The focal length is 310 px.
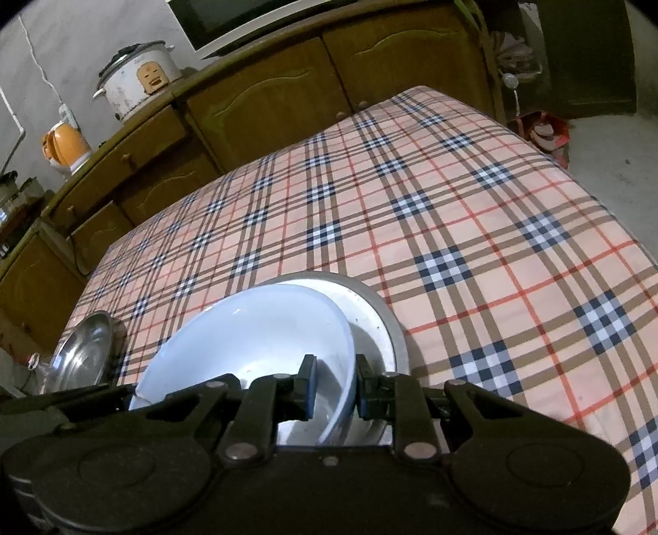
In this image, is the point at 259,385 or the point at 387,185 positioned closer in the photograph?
the point at 259,385

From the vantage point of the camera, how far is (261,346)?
0.174 metres

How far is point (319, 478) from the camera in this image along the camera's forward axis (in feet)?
0.163

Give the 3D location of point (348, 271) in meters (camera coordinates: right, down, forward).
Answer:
(0.016, -0.016, 0.283)

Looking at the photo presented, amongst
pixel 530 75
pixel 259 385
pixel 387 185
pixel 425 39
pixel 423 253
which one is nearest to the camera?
pixel 259 385

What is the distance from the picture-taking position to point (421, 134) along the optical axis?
1.355 ft

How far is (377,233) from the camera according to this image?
0.998 ft

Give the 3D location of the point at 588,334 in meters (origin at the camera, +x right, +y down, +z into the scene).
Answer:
(0.178, 0.032, 0.153)

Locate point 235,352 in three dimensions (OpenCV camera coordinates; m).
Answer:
(-0.057, 0.039, 0.176)

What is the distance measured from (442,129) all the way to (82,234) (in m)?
1.204

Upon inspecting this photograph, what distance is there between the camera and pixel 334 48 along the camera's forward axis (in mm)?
547

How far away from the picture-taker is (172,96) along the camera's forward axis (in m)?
0.594

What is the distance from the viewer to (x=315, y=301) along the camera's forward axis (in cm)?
14.9

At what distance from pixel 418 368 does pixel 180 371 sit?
0.503 ft

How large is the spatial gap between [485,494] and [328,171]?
17.87 inches

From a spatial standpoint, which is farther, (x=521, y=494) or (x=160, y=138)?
(x=160, y=138)

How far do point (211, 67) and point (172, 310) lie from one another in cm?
59.9

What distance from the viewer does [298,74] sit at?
592mm

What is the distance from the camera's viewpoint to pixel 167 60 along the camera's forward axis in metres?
0.700

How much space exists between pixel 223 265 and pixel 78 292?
3.616 ft

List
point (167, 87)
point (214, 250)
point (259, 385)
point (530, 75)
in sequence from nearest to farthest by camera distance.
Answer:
point (259, 385) → point (214, 250) → point (530, 75) → point (167, 87)

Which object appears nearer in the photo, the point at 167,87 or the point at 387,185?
the point at 387,185
